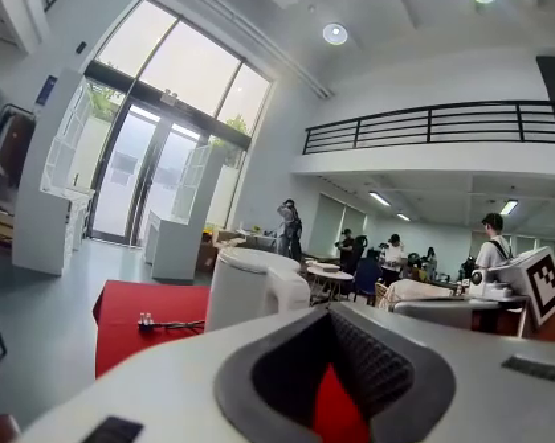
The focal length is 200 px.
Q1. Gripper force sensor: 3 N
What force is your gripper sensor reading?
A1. 3 N

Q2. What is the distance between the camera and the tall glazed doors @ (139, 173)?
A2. about 9.5 ft

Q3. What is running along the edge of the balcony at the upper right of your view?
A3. A black railing

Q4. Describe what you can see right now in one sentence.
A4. I see a bright, high-ceilinged room with tall windows, a balcony with a black railing, several people around tables in the background, and a white pitcher-like object with a handle near a red surface up close.

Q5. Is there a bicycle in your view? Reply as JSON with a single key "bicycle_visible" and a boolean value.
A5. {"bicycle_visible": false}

